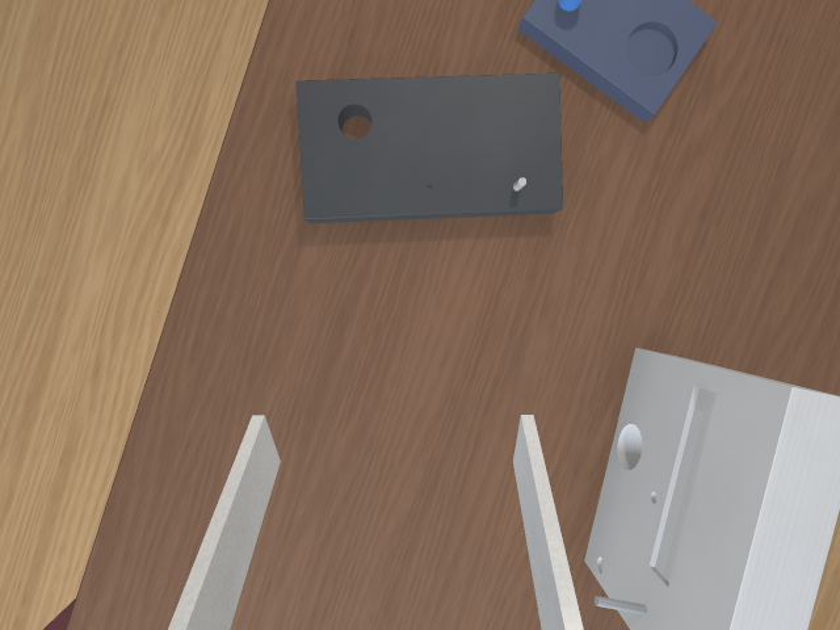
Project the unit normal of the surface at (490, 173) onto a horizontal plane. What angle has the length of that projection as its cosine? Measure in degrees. 90
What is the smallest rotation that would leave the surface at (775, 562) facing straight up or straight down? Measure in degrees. 0
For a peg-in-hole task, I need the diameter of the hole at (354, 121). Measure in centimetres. 2.8
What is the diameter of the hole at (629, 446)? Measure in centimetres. 3.9
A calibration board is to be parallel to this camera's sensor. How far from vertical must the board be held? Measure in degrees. 86
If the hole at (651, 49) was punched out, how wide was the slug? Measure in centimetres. 4.5
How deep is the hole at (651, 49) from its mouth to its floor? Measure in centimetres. 0.6
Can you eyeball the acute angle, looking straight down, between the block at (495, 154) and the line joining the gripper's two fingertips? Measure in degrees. 2
